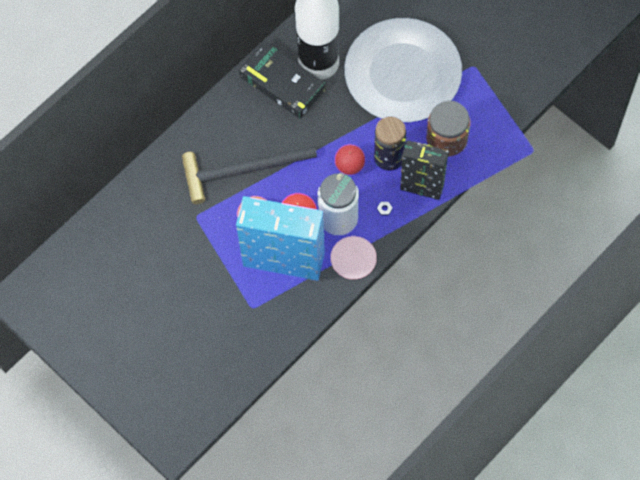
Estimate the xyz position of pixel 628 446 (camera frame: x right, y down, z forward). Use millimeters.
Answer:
(761, 509, 4042)

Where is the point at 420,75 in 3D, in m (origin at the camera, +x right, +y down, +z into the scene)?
(0.218, -0.356, 3.549)

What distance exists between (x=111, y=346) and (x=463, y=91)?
36.68 inches

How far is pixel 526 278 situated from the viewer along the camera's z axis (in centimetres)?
421.4

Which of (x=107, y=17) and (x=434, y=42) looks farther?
(x=107, y=17)

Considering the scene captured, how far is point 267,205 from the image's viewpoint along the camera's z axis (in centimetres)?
320.0

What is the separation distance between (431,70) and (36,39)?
4.611 feet

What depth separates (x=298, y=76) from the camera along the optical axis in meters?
3.518

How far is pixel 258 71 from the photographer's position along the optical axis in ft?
11.563

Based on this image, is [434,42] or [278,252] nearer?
[278,252]

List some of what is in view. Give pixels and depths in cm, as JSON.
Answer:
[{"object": "box", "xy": [282, 80], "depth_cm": 351.5}]

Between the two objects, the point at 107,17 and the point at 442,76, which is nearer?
the point at 442,76

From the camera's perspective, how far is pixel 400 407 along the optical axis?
4090 millimetres

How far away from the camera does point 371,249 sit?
133.76 inches

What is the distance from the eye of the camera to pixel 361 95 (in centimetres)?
352.1

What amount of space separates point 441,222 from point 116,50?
3.900 ft

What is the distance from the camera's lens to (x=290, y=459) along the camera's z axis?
404.4cm

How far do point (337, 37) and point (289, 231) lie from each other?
495mm
